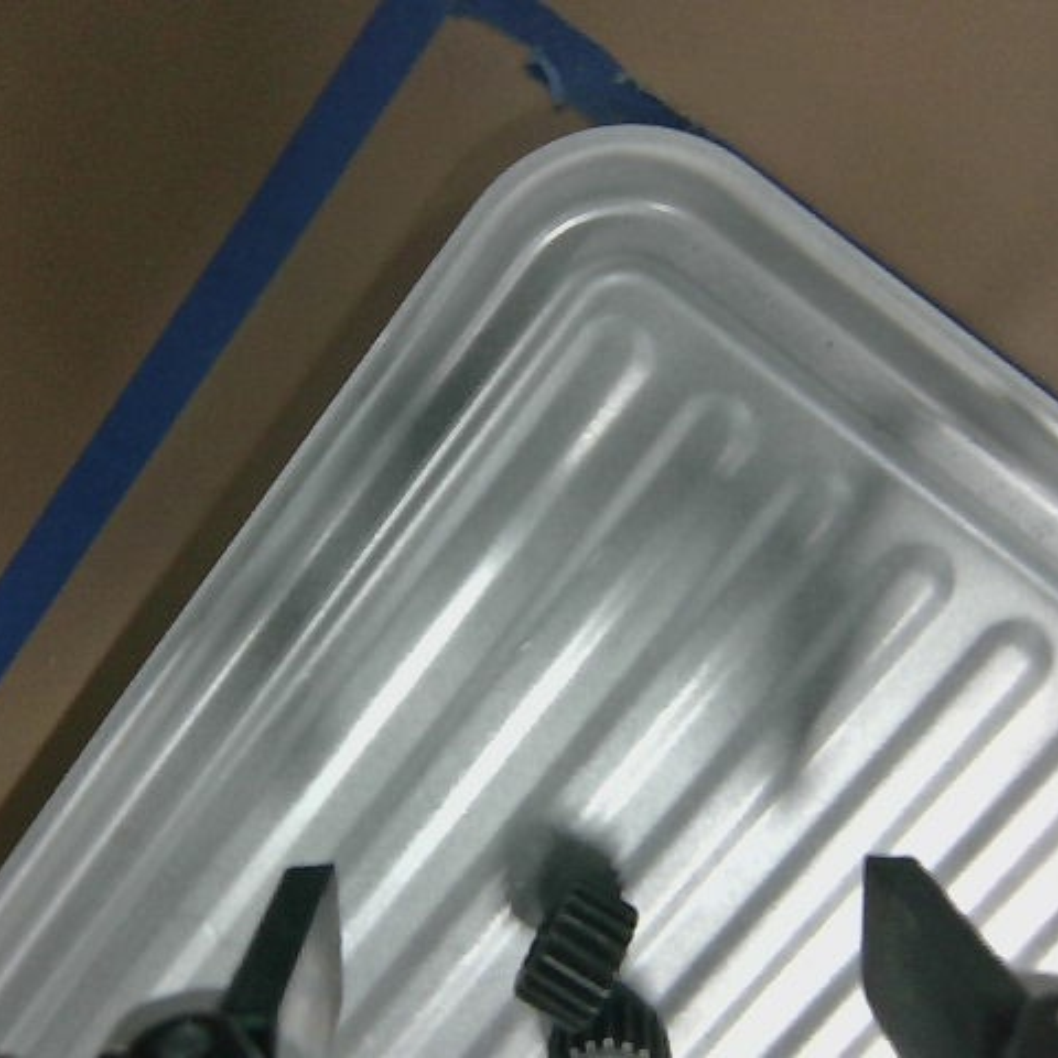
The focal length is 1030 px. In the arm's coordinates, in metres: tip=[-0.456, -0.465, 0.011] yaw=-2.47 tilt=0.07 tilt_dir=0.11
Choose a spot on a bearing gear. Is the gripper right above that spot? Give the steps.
Bearing gear: at (576, 953)
Where the gripper would land: (595, 874)
Offset right in the image ≈ -0.004 m
Offset up in the image ≈ -0.010 m
Image right, in the arm's axes = (cos(yaw), sin(yaw)) = (cos(-2.47), sin(-2.47)) = (-0.783, -0.622)
Image up, in the arm's axes = (-sin(yaw), cos(yaw)) = (0.622, -0.783)
Move = offset right * image right + offset up * image up = -0.004 * (-0.783, -0.622) + (-0.010) * (0.622, -0.783) = (-0.003, 0.010) m
New position = tip + move = (-0.456, -0.465) + (-0.003, 0.010) = (-0.459, -0.455) m
Distance to move = sqrt((-0.003)^2 + 0.010^2) = 0.010 m
Lined up (within 0.02 m)? 0.010 < 0.02, so yes
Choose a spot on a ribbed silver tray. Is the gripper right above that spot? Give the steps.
Ribbed silver tray: at (651, 439)
Where the gripper would land: (595, 874)
Offset right in the image ≈ 0.010 m
Offset up in the image ≈ 0.071 m
Image right, in the arm's axes = (cos(yaw), sin(yaw)) = (cos(-2.47), sin(-2.47)) = (-0.783, -0.622)
Image up, in the arm's axes = (-sin(yaw), cos(yaw)) = (0.622, -0.783)
Move = offset right * image right + offset up * image up = 0.010 * (-0.783, -0.622) + 0.071 * (0.622, -0.783) = (0.036, -0.062) m
New position = tip + move = (-0.456, -0.465) + (0.036, -0.062) = (-0.420, -0.527) m
Distance to move = sqrt(0.036^2 + (-0.062)^2) = 0.072 m
Lined up (within 0.02 m)? 0.072 >= 0.02, so no
